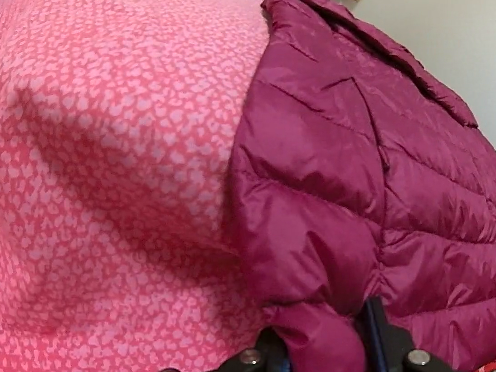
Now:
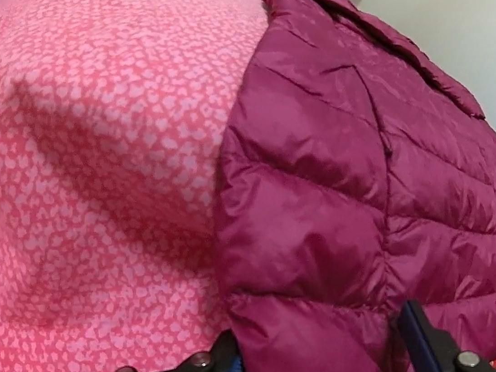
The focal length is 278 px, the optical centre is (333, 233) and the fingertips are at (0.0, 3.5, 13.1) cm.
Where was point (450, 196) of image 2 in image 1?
[444, 207]
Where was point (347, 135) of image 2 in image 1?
[348, 152]
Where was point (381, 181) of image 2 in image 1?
[379, 195]
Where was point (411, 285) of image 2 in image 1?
[404, 294]
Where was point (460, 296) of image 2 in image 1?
[452, 304]
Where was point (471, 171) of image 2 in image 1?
[464, 182]
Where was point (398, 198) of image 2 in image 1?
[394, 212]
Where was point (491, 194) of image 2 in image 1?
[483, 204]
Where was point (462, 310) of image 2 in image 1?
[453, 317]
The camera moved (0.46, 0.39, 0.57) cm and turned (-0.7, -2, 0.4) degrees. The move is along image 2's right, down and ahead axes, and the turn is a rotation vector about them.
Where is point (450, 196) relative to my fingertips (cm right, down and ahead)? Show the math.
In image 1: (444, 207)
Lens distortion: small
With the camera's turn undone = (444, 207) rotated by (0.7, 2, -0.4) degrees = (455, 202)
Shift in y = 202 - 196 = 6 px, too small to triangulate
Estimated depth: about 15.9 cm
Right of the camera: about 7.2 cm
Down from the camera: about -2.3 cm
Offset = (right, down, depth) - fingertips = (7.2, -2.3, 15.9) - (0.0, 3.5, 13.1) = (7.2, -5.8, 2.8) cm
Between the fingers? no
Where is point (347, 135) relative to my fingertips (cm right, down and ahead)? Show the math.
In image 1: (348, 152)
Lens distortion: small
With the camera's turn undone = (348, 152) rotated by (0.7, 2, -0.4) degrees = (357, 148)
Shift in y = 148 - 135 = 13 px
Pixels from centre = 148 - 233 = -85 px
Depth = (focal length * move down - pixels from centre * move ahead) / shift = (278 * 0.39 - (-85) * 0.57) / 13 = (108.42 - (-48.45)) / 13 = 156.87 / 13 = 12.1 cm
Right of the camera: about 0.6 cm
Down from the camera: about -4.4 cm
Offset = (right, down, depth) - fingertips = (0.6, -4.4, 12.1) - (0.0, 3.5, 13.1) = (0.6, -7.9, -1.0) cm
Between the fingers? no
